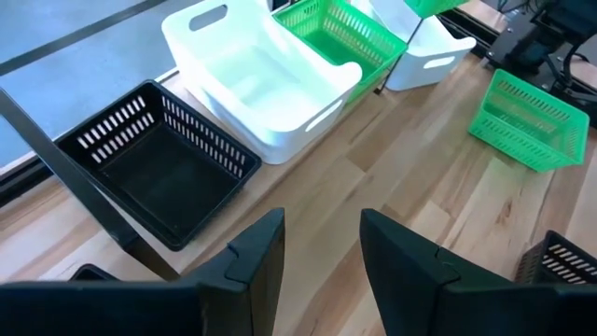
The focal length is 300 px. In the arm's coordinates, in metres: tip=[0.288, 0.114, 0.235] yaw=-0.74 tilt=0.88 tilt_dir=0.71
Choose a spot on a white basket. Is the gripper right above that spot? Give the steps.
White basket: at (252, 79)
Going straight down, the gripper lands at: (277, 304)
Offset right in the picture: about -0.048 m
Offset up in the picture: about 0.275 m
Picture right, in the arm's axes = (cos(yaw), sin(yaw)) = (cos(-0.74), sin(-0.74)) = (0.738, -0.674)
Picture up, in the arm's axes = (-sin(yaw), cos(yaw)) = (0.674, 0.738)
Move = offset right * picture right + offset up * picture up = -0.048 * (0.738, -0.674) + 0.275 * (0.674, 0.738) = (0.150, 0.235) m
Target = tip + move = (0.288, 0.114) + (0.150, 0.235) = (0.438, 0.349) m
Length of the move = sqrt(0.150^2 + 0.235^2) = 0.279 m
Lined up (within 0.02 m)? 0.279 >= 0.02, so no
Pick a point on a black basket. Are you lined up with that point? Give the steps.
Black basket: at (160, 168)
Going straight down, the gripper lands at: (277, 304)
Offset right in the picture: about -0.141 m
Offset up in the picture: about 0.135 m
Picture right, in the arm's axes = (cos(yaw), sin(yaw)) = (cos(-0.74), sin(-0.74)) = (0.738, -0.674)
Picture up, in the arm's axes = (-sin(yaw), cos(yaw)) = (0.674, 0.738)
Move = offset right * picture right + offset up * picture up = -0.141 * (0.738, -0.674) + 0.135 * (0.674, 0.738) = (-0.013, 0.195) m
Target = tip + move = (0.288, 0.114) + (-0.013, 0.195) = (0.275, 0.309) m
Length of the move = sqrt((-0.013)^2 + 0.195^2) = 0.195 m
Lined up (within 0.02 m)? 0.195 >= 0.02, so no
